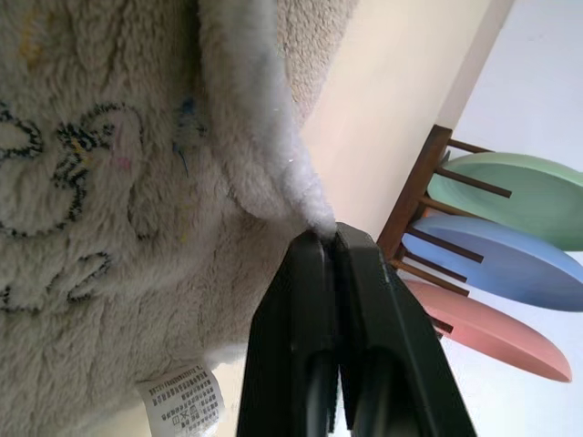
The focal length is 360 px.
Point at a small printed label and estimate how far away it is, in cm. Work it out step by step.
Pixel: (183, 397)
Edges: (148, 417), (221, 395)
Size in the image = √((221 − 148)² + (417 − 395)²) = 76 px
True size ≈ 2.1 cm
Distance from the camera = focal length × true size / size in the image = 360 × 2.1 / 76 = 9.9 cm
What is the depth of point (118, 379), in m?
0.08
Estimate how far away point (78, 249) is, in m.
0.06
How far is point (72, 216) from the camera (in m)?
0.06
